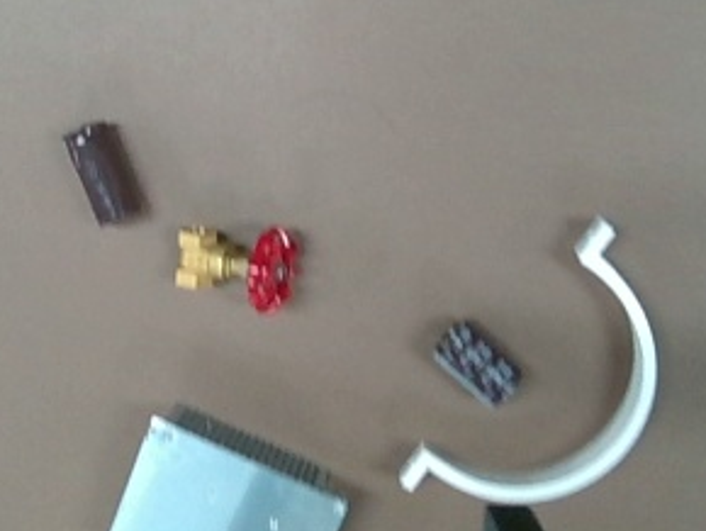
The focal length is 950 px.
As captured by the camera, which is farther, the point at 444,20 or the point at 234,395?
the point at 234,395

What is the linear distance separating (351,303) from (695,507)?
0.241 meters

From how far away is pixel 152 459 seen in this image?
1.916 ft

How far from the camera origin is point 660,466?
23.55 inches

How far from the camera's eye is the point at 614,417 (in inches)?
23.39

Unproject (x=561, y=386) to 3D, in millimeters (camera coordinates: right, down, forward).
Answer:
(125, 72, 594)

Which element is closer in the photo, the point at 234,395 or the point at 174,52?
the point at 174,52

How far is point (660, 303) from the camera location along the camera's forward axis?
580 millimetres

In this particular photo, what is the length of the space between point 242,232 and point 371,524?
20.5 cm

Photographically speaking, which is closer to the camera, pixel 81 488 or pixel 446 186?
pixel 446 186

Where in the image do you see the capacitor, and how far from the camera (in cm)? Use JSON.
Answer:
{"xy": [105, 171], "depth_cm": 56.5}

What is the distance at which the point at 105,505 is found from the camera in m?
0.632

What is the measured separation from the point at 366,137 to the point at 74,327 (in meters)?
0.228

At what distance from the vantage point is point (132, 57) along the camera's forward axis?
574 mm

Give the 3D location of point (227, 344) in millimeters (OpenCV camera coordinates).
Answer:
(-81, 50, 605)

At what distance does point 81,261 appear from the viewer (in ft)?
1.975

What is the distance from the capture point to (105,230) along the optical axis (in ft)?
1.958

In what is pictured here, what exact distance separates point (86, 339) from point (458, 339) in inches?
9.47
